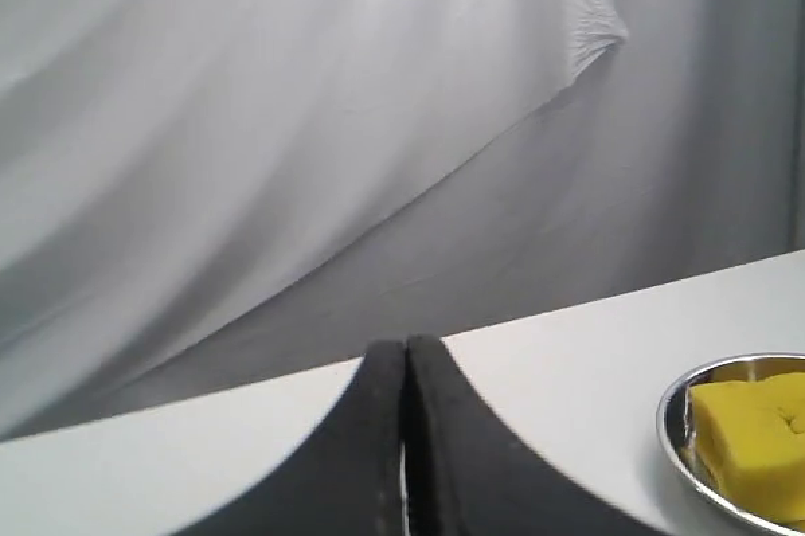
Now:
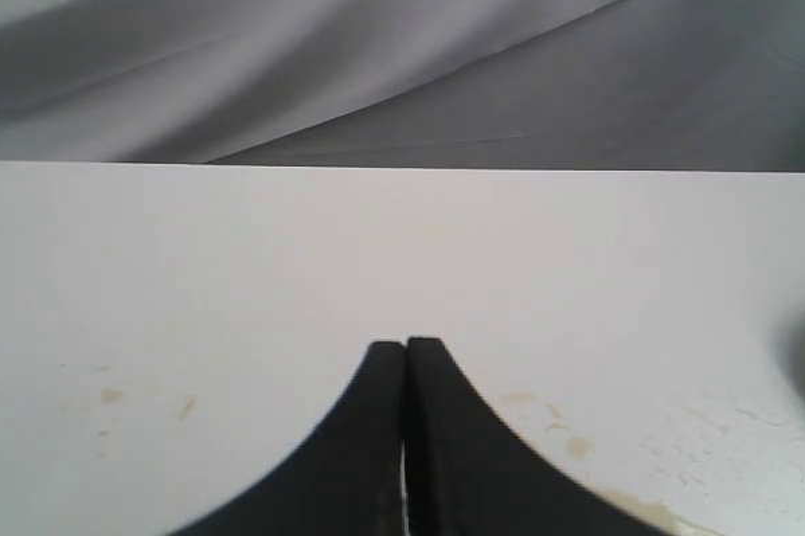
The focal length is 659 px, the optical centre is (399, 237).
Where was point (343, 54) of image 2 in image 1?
[251, 251]
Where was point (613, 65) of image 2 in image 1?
[481, 204]
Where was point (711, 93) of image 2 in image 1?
[566, 207]
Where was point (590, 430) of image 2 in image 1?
out of view
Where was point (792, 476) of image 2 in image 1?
out of view
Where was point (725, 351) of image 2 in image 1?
[601, 486]
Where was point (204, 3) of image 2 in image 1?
[117, 241]
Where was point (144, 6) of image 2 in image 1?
[62, 257]
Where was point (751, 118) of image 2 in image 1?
[604, 219]
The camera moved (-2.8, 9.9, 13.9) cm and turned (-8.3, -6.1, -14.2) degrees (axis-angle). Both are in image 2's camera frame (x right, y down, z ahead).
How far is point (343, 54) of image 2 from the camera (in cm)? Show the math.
In image 1: (251, 251)
Lens distortion: small
With the camera's turn undone = (251, 251) rotated by (8.3, 6.1, 14.2) degrees = (334, 129)
Parallax in y = 129 - 54 = 75 px
Pixels from centre = 129 - 237 = -108 px
Depth = (focal length * move down - pixels from centre * move ahead) / parallax = (659 * 9.9 - (-108) * 13.9) / 75 = (6524.1 - (-1501.2)) / 75 = 8025.3 / 75 = 107.0 cm
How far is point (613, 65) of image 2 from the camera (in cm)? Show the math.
In image 1: (481, 204)
Lens distortion: small
With the camera's turn undone = (481, 204) rotated by (8.3, 6.1, 14.2) degrees = (573, 137)
Parallax in y = 137 - 65 = 72 px
Pixels from centre = 137 - 237 = -100 px
Depth = (focal length * move down - pixels from centre * move ahead) / parallax = (659 * 9.9 - (-100) * 13.9) / 72 = (6524.1 - (-1390)) / 72 = 7914.1 / 72 = 109.9 cm
